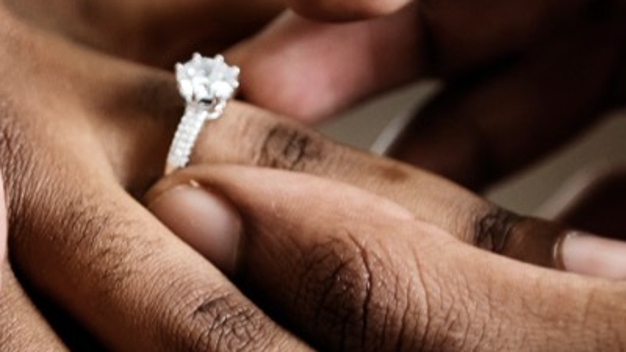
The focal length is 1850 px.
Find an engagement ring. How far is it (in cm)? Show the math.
Location: (199, 100)
Endpoints: (166, 176), (218, 57)
Size in pixels = sqrt((218 - 166)^2 + (176 - 57)^2) = 130 px
Real size ≈ 1.5 cm
Depth = focal length * real size / size in pixels = 1850 * 1.5 / 130 = 21.3 cm
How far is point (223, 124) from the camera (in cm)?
21.9
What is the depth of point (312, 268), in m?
0.200
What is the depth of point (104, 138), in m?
0.219
